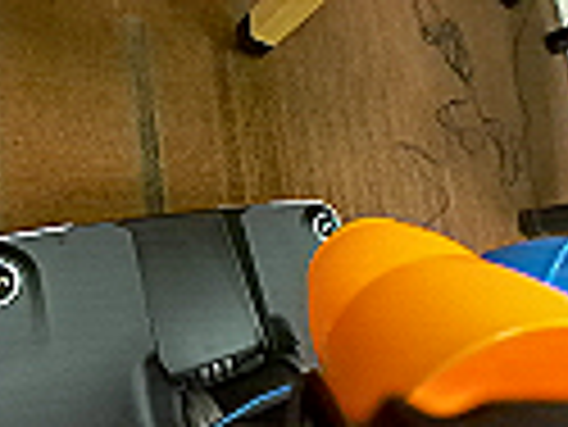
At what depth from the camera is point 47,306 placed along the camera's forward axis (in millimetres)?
482

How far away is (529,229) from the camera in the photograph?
199.3 centimetres

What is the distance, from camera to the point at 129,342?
52.1 centimetres

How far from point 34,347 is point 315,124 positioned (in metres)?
0.985

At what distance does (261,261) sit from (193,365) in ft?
0.645

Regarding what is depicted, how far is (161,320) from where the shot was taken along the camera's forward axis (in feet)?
1.931

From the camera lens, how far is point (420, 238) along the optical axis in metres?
0.168

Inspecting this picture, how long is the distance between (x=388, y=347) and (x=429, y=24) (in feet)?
6.639

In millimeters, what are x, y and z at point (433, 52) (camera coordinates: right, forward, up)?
(647, 1833, 701)

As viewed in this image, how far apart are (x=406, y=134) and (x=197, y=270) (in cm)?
115.2

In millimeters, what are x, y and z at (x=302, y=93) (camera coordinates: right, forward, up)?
(53, 1252, 364)

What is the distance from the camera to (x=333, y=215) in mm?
809

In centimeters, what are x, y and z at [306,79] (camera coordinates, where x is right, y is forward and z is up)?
(6.8, 128.0, 41.4)

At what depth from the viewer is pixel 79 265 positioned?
1.696ft

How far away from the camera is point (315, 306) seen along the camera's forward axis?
0.565 ft

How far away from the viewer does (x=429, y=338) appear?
0.119m

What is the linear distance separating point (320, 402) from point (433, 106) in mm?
1778

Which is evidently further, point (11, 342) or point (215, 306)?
point (215, 306)

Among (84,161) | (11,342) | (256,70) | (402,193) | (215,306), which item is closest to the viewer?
(11,342)

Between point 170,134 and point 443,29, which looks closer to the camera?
point 170,134

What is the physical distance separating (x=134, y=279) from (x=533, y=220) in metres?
1.956

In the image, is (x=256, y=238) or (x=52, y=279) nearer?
(x=52, y=279)

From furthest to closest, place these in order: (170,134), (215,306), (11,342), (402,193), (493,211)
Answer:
(493,211), (402,193), (170,134), (215,306), (11,342)
